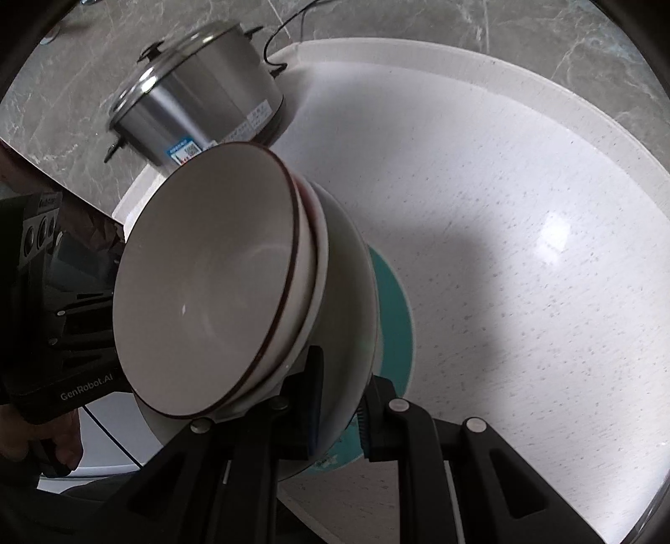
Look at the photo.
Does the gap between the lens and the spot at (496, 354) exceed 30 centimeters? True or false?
false
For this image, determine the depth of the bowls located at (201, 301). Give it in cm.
14.7
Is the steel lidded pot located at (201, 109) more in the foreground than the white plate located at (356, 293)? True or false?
false
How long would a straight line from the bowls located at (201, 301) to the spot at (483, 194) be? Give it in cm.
25.2
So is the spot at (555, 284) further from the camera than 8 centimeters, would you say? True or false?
true
